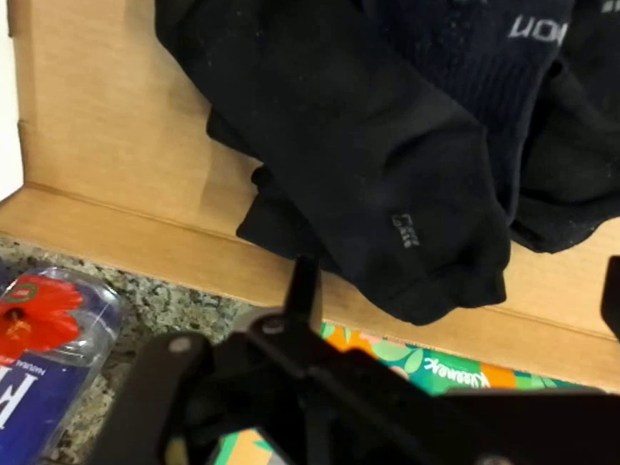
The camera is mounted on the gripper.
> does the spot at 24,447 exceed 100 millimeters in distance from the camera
Yes.
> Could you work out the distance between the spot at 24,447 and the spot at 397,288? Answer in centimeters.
Around 19.4 centimeters.
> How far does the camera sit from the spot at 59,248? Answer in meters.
Around 0.280 meters.
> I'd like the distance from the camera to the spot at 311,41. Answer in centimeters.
Around 20.7 centimeters.
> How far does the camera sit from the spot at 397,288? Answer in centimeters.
Around 25.0 centimeters.
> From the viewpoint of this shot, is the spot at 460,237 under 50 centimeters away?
Yes.
